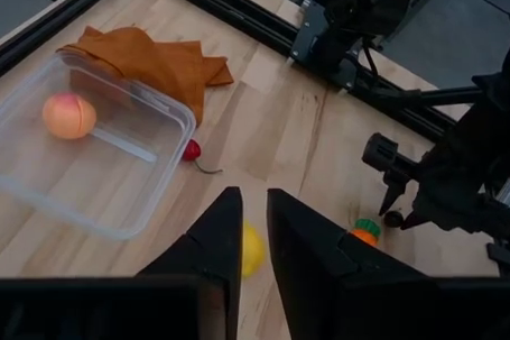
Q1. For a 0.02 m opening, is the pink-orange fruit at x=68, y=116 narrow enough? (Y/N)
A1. N

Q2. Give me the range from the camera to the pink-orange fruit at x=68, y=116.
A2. Its depth is about 14.7 in.

